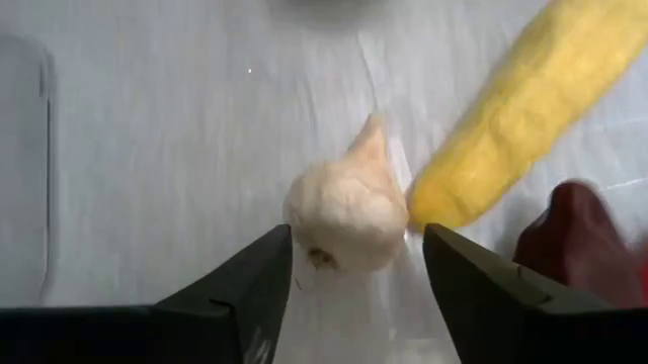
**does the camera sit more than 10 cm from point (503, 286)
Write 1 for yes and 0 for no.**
0

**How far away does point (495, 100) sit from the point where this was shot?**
12.4 cm.

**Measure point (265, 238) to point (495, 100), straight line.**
9.9 cm.

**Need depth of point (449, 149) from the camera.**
13.4 cm.

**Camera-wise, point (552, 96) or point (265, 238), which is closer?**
Point (265, 238).

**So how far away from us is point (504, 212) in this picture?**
14.4 cm.

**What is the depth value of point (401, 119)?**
15.5 cm.

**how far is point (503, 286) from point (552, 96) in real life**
8.7 cm.

